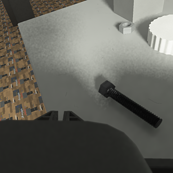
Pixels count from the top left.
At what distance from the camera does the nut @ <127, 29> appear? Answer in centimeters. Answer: It's roughly 21.3 cm from the lens.
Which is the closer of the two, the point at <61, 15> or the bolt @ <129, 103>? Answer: the bolt @ <129, 103>
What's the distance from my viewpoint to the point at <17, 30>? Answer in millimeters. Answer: Roughly 2335 mm from the viewpoint.
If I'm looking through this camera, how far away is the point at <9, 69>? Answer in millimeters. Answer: I'd say 1687 mm.
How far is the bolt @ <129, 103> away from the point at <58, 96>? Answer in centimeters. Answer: Around 6.4 cm, point to point.
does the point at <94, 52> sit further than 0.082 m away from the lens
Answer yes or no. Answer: Yes.
